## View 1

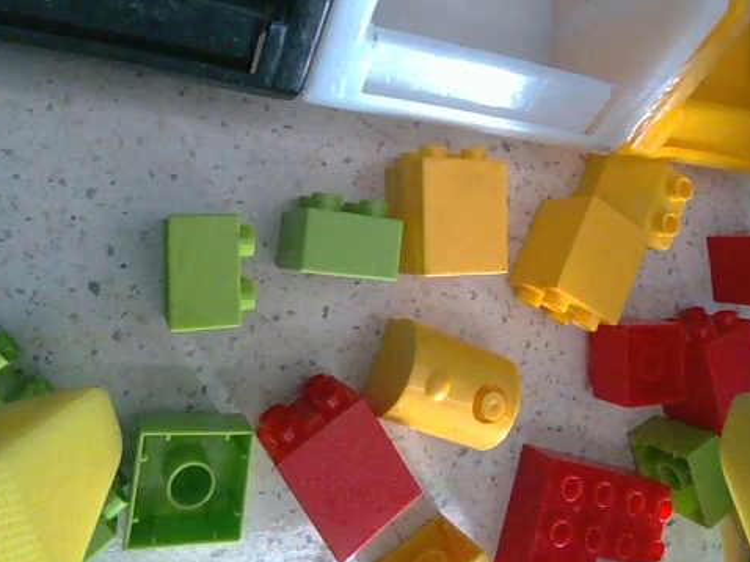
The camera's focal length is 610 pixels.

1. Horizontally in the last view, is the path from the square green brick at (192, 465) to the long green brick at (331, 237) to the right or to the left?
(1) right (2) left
(1) right
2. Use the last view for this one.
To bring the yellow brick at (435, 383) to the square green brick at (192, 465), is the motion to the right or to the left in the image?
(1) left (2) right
(1) left
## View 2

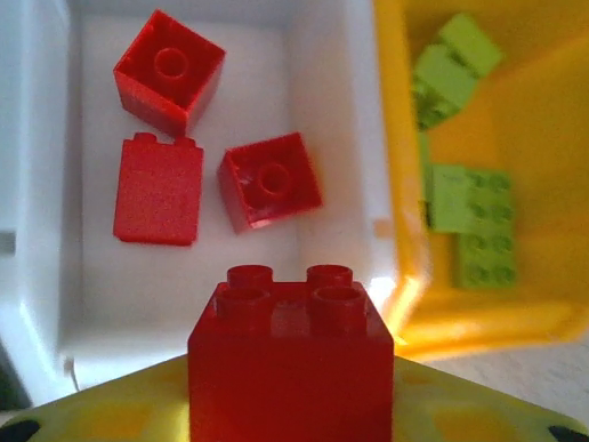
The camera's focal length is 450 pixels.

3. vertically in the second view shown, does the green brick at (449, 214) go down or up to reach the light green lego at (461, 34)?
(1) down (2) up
(2) up
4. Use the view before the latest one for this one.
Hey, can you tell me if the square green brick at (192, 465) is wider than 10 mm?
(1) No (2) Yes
(2) Yes
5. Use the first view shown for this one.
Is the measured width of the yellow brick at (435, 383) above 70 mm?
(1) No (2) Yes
(1) No
